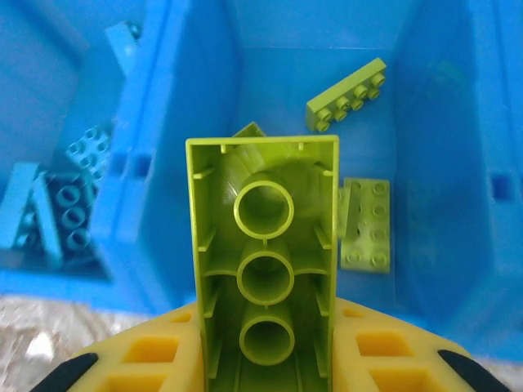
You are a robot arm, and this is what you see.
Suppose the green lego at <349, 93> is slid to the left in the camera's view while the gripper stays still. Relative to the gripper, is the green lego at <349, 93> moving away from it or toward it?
toward it
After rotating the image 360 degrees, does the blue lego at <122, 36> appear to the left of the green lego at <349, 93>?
yes
